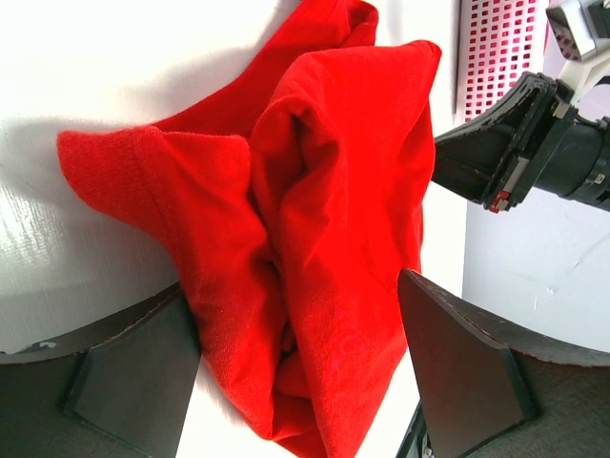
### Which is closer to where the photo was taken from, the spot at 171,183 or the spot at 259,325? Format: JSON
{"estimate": "spot at 171,183"}

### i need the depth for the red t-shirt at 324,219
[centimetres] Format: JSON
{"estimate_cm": 13.5}

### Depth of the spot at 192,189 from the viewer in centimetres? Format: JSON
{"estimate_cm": 10.6}

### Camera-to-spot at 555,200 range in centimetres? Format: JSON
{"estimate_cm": 70.5}

